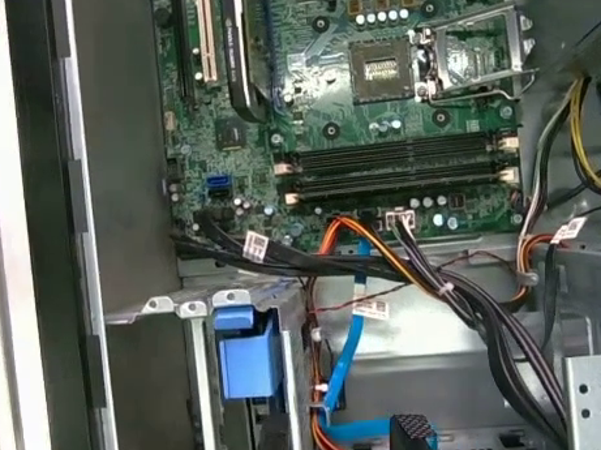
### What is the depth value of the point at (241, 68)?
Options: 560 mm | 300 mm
300 mm

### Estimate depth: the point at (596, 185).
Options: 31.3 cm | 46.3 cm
31.3 cm

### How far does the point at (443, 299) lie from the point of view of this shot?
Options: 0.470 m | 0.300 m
0.300 m

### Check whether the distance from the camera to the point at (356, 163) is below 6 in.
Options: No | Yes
No

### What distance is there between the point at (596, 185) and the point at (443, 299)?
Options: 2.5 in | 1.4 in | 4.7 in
4.7 in

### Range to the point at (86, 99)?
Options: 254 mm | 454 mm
254 mm

